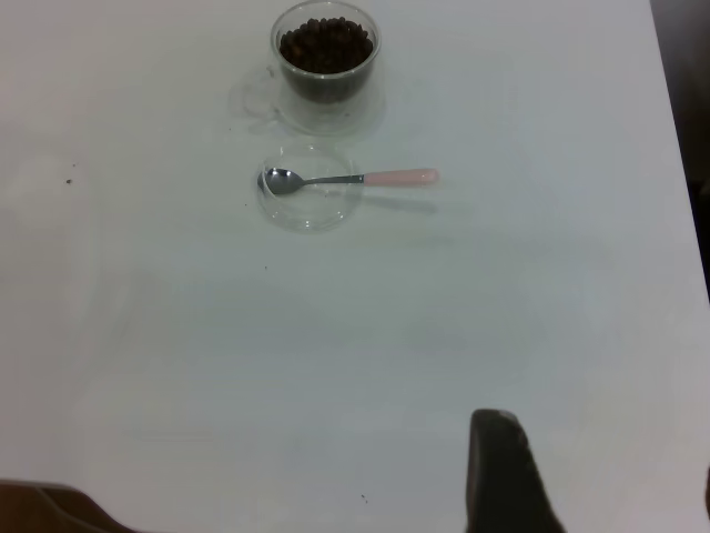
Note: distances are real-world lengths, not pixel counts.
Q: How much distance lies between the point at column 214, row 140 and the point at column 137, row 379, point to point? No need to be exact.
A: That's roughly 220 millimetres.
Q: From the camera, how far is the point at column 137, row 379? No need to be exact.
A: The point at column 137, row 379 sits about 482 millimetres away.
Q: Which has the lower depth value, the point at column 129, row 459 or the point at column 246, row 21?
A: The point at column 129, row 459 is closer to the camera.
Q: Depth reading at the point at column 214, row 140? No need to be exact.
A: The point at column 214, row 140 sits about 586 millimetres away.
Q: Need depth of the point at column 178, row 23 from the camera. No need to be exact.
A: That's 654 millimetres.
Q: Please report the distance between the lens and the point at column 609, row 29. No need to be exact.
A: Maybe 653 millimetres.
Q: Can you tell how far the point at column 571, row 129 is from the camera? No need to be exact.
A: I'd say 593 millimetres.
